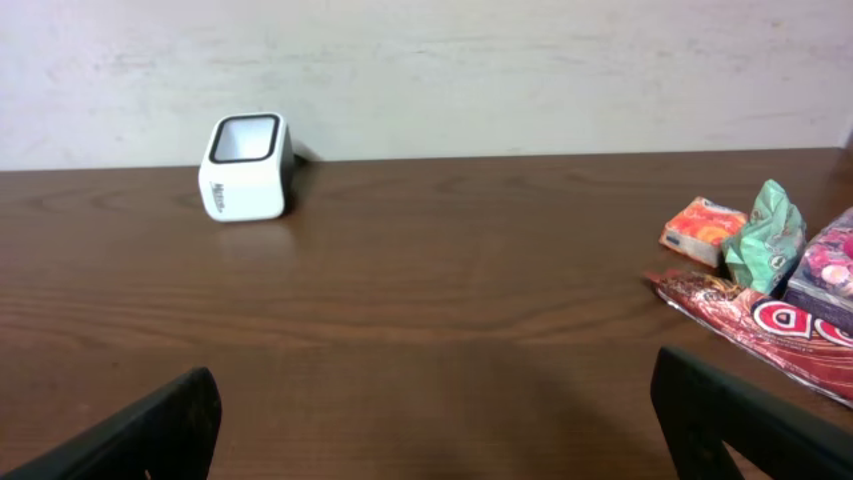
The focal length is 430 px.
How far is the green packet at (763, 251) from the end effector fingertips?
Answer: 353 mm.
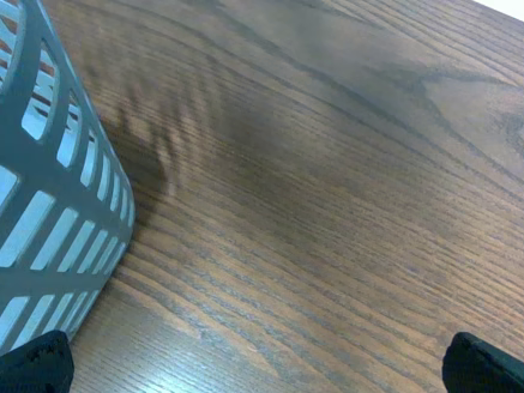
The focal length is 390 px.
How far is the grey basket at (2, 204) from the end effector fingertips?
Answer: 74 mm.
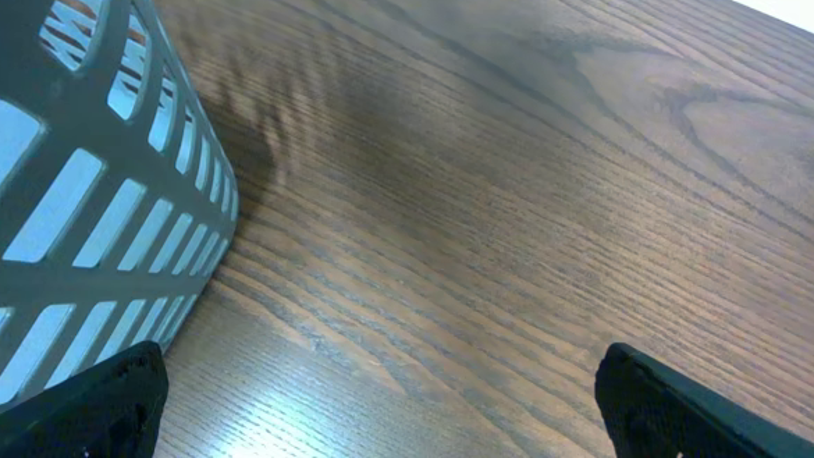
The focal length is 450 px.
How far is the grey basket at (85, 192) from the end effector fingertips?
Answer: 74 mm.
